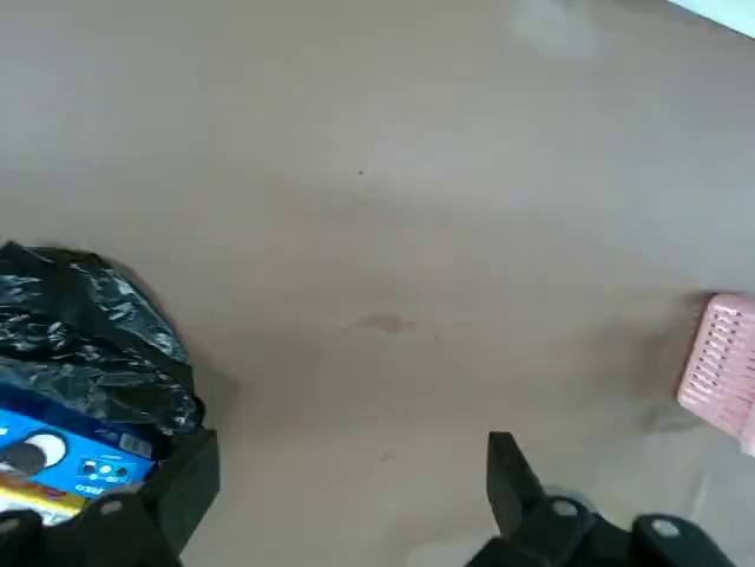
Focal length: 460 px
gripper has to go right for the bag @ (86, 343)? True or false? false
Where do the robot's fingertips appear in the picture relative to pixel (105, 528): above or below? above
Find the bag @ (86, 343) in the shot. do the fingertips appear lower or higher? lower
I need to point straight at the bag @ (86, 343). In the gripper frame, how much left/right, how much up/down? left by 250 mm / down by 25 mm
